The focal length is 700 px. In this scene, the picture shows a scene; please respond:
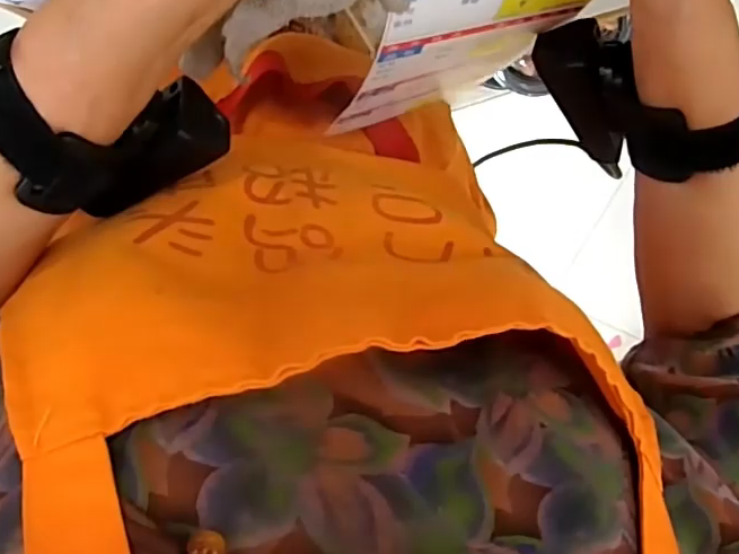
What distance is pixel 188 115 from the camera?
0.852ft

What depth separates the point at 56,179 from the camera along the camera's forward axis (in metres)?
0.22

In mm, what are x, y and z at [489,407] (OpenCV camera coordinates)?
(36, 40, 208)

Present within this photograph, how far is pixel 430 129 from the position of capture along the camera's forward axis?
16.94 inches

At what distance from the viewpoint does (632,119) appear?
0.28m

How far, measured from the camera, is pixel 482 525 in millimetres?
184

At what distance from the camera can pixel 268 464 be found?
182mm

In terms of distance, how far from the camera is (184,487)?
0.17 metres

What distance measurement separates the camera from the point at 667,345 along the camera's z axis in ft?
1.02

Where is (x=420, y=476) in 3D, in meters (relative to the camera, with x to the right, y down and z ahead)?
(0.014, 0.056, 0.190)

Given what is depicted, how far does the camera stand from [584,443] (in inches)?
8.03
